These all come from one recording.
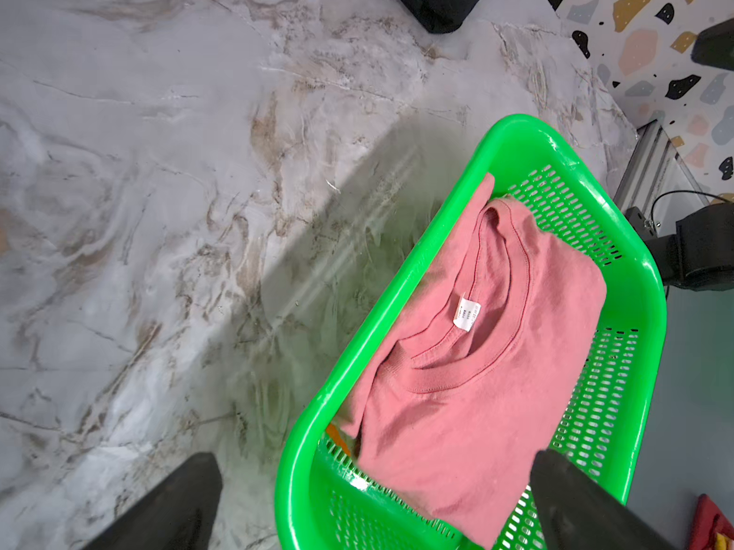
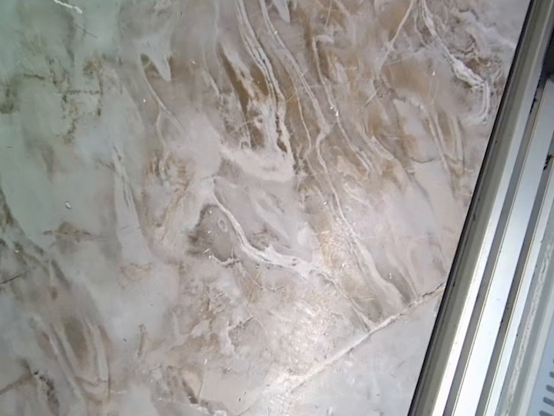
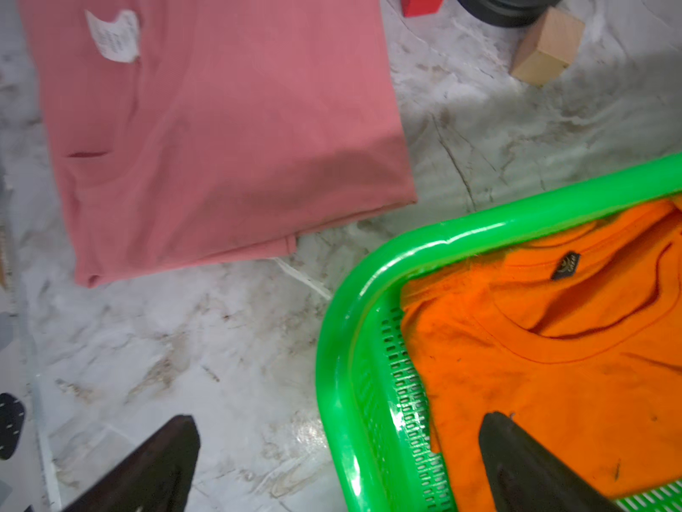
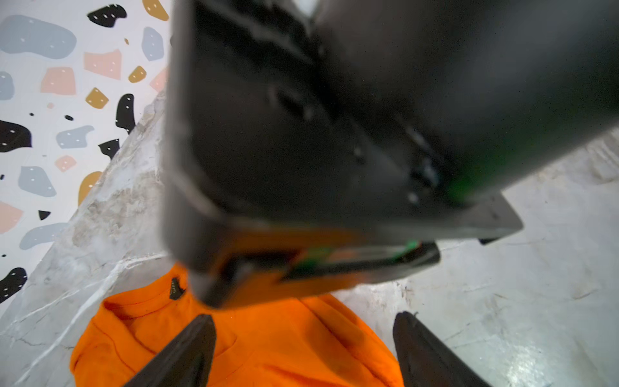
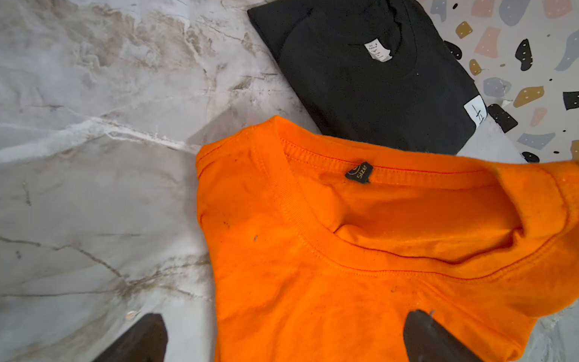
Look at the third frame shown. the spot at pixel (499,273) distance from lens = 189mm
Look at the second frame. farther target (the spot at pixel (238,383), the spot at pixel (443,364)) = The spot at pixel (443,364)
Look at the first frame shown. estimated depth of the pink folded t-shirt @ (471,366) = 257mm
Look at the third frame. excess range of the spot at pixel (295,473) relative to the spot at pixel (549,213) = 87mm
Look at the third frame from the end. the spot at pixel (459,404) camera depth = 196mm
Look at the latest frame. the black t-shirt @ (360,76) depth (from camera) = 260mm
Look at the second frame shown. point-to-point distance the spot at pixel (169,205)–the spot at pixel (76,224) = 54mm
